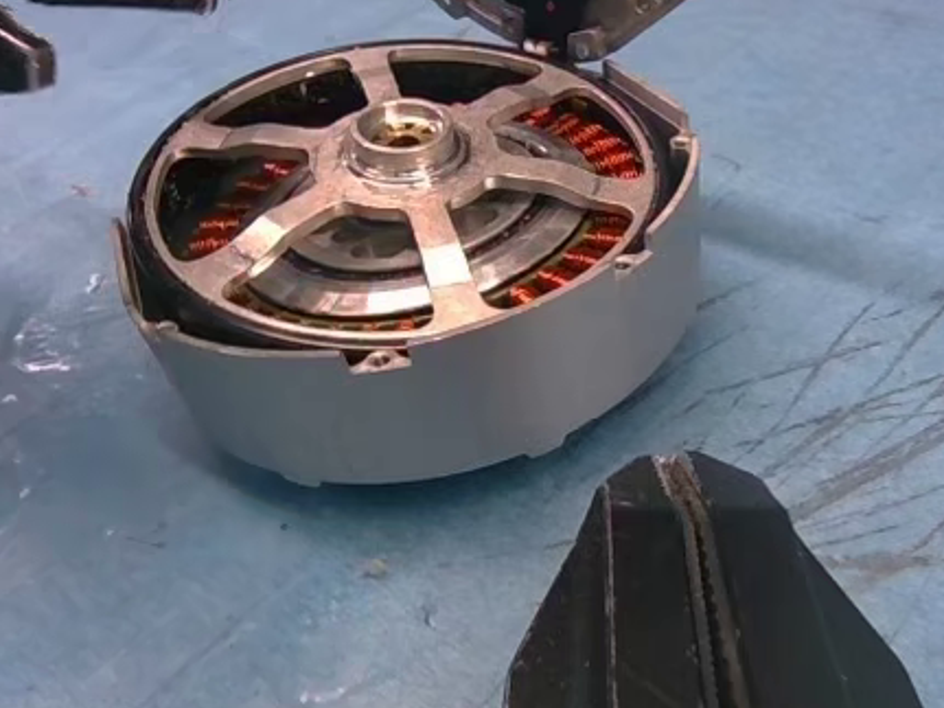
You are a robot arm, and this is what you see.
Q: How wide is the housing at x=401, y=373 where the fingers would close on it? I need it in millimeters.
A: ~90 mm
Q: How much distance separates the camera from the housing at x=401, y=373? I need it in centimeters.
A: ~11.6 cm
